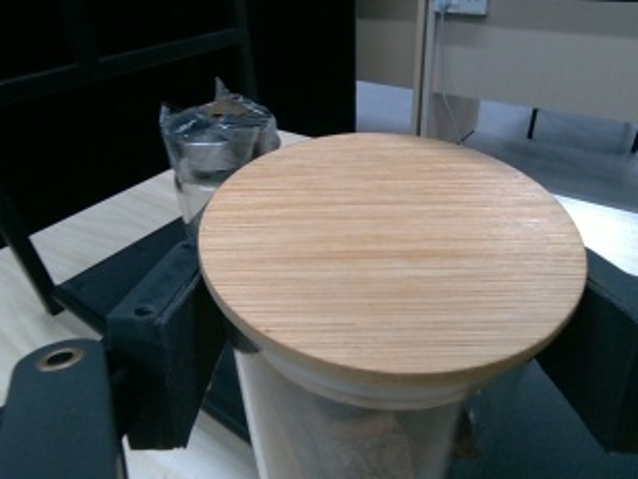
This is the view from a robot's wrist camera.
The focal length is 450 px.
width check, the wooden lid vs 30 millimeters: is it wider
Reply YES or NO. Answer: YES
